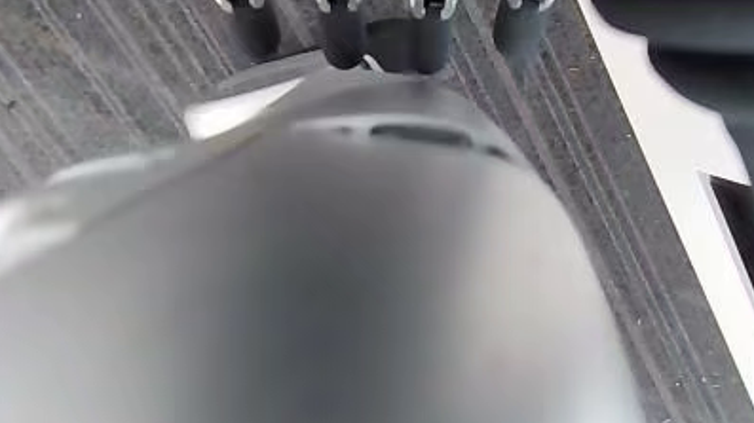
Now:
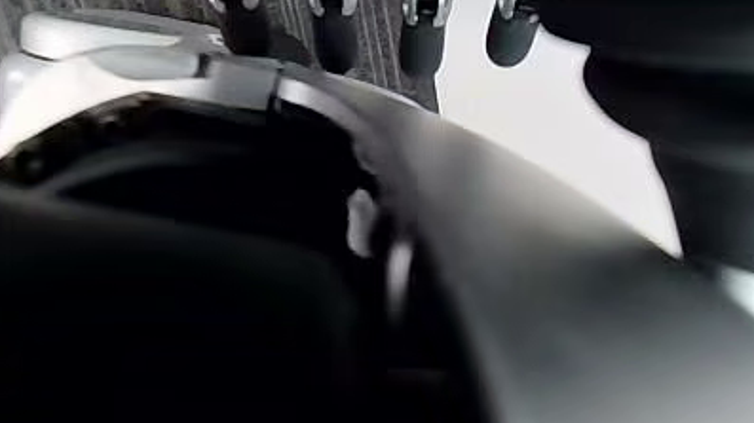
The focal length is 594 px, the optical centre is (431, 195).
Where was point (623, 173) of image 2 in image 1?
out of view
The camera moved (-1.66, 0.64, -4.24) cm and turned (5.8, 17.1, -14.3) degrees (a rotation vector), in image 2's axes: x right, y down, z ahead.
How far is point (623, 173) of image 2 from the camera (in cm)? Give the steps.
Same point in image 1: out of view, so can't triangulate
Depth by eye ≈ 47.9 cm
